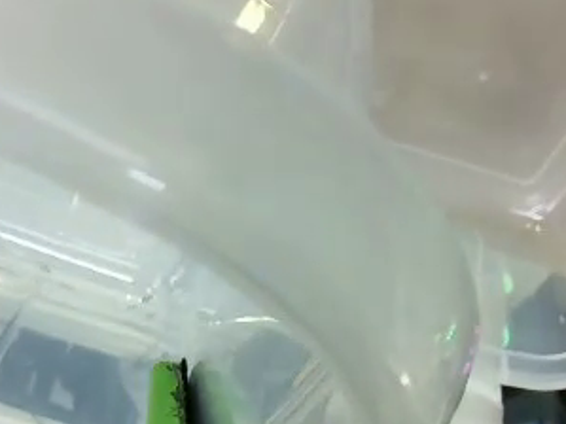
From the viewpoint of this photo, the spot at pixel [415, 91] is 34 cm away.
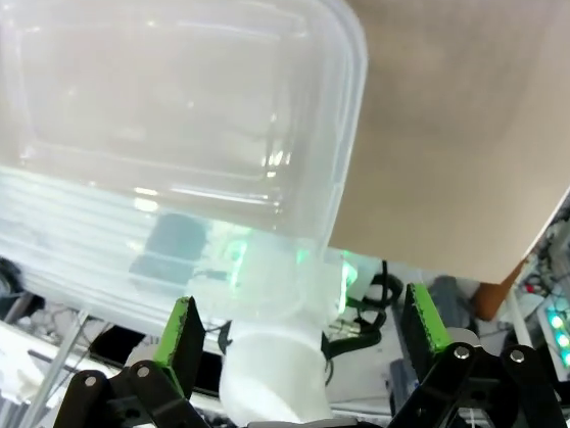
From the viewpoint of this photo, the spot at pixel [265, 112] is 26 cm away.
